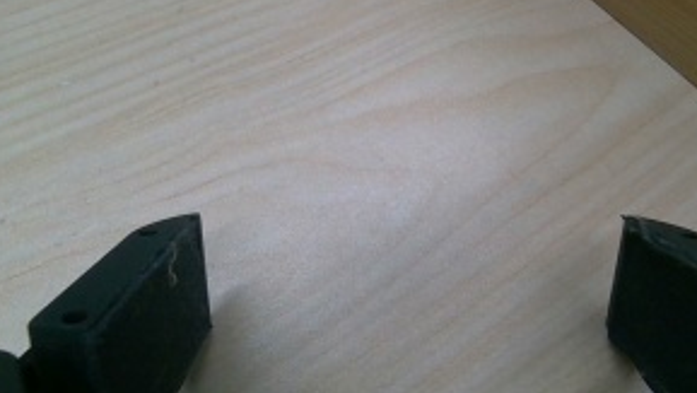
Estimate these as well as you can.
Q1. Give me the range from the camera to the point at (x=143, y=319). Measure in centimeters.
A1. ~7.0 centimeters.

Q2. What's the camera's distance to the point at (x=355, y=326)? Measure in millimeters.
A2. ~101 millimeters.

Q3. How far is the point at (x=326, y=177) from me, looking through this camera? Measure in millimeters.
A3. ~119 millimeters.

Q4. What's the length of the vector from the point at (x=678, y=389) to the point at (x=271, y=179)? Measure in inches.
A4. ~3.4 inches.

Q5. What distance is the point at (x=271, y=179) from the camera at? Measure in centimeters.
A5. ~11.9 centimeters.

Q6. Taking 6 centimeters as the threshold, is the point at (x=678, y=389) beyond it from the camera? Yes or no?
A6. Yes.

